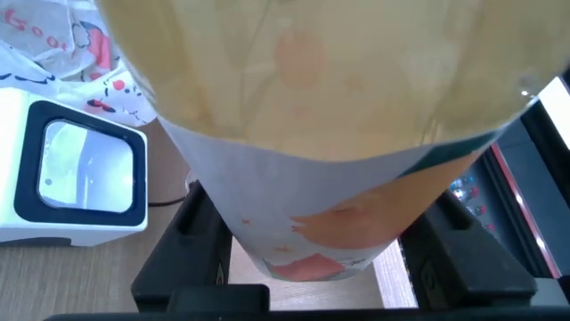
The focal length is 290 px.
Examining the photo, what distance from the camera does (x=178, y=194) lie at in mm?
380

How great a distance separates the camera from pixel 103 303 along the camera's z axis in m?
0.26

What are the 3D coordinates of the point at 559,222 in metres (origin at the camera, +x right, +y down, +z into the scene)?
(1.574, 0.355, 1.625)

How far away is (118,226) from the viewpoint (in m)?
0.22

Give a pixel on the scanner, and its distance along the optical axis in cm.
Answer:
(76, 183), 20.5 cm

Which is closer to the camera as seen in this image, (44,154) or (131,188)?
(44,154)

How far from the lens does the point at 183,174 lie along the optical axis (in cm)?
40.7

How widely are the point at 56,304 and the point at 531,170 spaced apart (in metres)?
2.20

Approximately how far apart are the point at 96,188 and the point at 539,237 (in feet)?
6.93

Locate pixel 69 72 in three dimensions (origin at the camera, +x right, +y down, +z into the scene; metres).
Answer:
(-0.209, -0.086, 0.284)

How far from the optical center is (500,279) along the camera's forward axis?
0.224 feet

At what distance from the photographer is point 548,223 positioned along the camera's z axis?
1.63 m

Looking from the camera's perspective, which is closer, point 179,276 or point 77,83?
point 179,276

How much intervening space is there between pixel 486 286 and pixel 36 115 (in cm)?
25.3

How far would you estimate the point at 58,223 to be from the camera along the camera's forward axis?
0.611 ft

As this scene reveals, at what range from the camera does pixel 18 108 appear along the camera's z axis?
186 mm

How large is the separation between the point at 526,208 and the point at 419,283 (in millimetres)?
2083

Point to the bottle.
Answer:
[338, 116]

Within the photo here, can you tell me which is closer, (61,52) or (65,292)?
(65,292)
